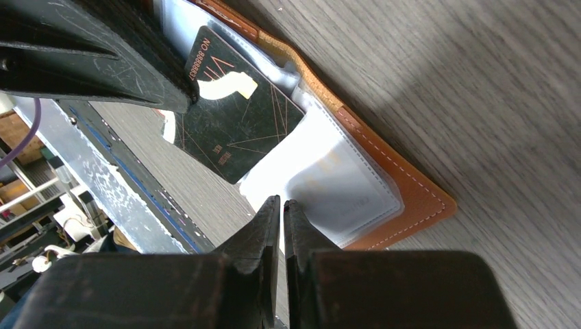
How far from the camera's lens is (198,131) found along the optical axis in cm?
15.0

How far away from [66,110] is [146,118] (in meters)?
0.233

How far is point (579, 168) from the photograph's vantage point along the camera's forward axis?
79 millimetres

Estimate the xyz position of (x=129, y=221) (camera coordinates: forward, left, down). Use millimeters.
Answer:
(602, 323, 109)

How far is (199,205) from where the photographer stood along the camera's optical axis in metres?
0.290

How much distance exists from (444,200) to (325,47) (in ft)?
0.230

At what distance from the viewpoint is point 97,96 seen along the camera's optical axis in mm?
132

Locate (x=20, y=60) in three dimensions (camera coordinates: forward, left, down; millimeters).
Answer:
(122, 111, -45)

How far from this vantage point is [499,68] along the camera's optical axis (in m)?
0.077

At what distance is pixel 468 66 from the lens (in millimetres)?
81

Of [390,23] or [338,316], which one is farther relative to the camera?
[390,23]

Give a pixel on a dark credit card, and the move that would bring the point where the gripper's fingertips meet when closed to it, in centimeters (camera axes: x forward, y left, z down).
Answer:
(236, 120), offset (-1.4, 2.0, -4.0)

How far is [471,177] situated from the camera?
99mm

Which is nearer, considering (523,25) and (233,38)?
(523,25)

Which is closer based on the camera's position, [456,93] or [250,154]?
[456,93]

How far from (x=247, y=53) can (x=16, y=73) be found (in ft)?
0.320

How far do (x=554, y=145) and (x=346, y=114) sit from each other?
2.39 inches

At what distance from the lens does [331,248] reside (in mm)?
85
